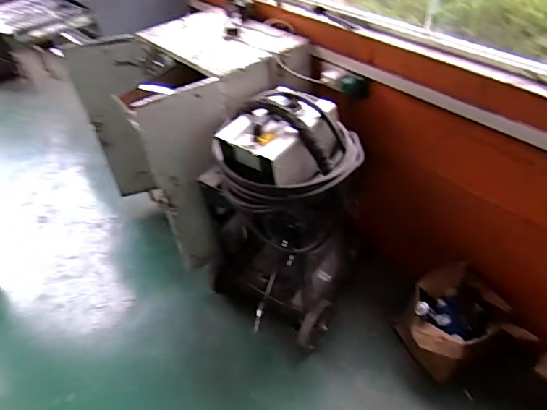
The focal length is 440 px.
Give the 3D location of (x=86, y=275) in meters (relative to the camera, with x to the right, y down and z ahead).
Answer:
(-0.860, 0.328, 2.041)

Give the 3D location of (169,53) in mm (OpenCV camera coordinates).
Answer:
(-387, -564, 1677)

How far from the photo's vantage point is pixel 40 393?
162.4 centimetres

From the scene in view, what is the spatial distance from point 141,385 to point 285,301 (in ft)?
2.017

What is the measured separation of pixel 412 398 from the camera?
1.476 m

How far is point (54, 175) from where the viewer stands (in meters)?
2.668

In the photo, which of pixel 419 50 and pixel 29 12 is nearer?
pixel 419 50

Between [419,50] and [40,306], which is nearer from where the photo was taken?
[419,50]

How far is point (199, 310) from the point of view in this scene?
181.8cm

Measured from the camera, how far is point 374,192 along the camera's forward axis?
1831 millimetres

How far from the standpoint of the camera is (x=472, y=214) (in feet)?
4.980

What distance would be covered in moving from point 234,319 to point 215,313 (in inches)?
3.68

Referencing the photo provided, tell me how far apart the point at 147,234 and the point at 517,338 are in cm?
170.6

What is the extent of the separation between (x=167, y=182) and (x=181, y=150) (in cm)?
12.8

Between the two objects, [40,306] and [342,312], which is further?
[40,306]

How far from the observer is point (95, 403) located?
1581mm

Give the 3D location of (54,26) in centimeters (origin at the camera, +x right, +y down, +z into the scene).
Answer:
(-96.7, -78.9, 200.0)

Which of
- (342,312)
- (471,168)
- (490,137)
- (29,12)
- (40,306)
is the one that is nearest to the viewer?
(490,137)

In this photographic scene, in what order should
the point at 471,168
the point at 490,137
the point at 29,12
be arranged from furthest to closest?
the point at 29,12 → the point at 471,168 → the point at 490,137

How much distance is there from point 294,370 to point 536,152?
3.489 feet

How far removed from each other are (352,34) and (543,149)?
721mm

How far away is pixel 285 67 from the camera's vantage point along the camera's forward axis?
158.6cm

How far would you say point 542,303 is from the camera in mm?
1344
